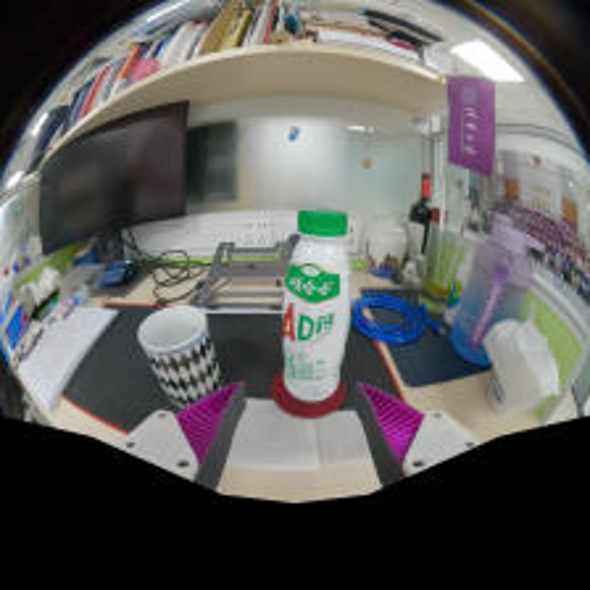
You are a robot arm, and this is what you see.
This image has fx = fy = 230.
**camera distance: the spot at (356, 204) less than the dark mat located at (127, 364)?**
nope

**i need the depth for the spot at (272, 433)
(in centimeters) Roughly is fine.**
21 cm

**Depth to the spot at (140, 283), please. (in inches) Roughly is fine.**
21 in

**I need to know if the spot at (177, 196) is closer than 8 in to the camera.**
nope

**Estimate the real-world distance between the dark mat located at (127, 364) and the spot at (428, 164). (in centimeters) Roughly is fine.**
83 cm

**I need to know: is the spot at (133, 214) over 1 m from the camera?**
nope

